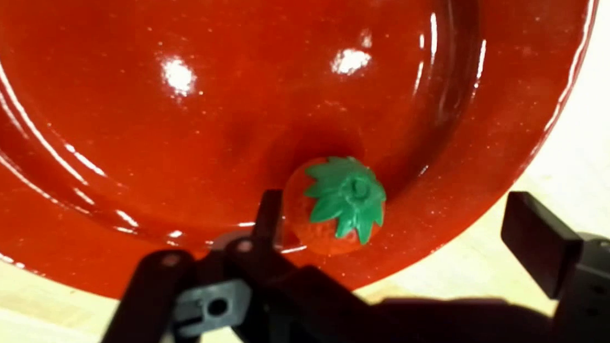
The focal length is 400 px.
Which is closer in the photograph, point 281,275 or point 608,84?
point 281,275

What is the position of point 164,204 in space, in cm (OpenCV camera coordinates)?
(-6.7, 1.6, 19.8)

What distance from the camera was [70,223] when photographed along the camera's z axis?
7.38 inches

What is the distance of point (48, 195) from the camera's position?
0.181 meters

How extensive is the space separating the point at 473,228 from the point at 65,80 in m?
0.215

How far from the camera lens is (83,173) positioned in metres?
0.183

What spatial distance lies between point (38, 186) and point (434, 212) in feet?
0.580

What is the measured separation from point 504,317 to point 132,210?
0.167m

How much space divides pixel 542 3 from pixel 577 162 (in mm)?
107

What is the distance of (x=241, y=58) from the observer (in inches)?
6.13

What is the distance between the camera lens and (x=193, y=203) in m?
0.198

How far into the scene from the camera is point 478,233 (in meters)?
0.235

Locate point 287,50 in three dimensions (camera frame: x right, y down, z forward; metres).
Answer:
(-0.007, -0.047, 0.154)

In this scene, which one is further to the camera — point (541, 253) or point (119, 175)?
point (119, 175)

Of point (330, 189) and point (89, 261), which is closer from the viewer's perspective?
point (330, 189)

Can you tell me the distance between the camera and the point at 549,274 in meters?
0.127

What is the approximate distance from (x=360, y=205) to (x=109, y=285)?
0.131 meters

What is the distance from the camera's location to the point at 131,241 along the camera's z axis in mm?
198

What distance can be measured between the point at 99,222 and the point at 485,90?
17.9 cm

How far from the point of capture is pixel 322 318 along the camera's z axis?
8.1 centimetres

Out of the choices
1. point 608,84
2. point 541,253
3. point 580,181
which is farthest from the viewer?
point 580,181

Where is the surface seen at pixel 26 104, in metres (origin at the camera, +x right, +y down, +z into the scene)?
(-0.109, -0.026, 0.162)

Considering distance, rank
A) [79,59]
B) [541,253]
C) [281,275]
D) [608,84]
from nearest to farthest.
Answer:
[281,275]
[541,253]
[79,59]
[608,84]
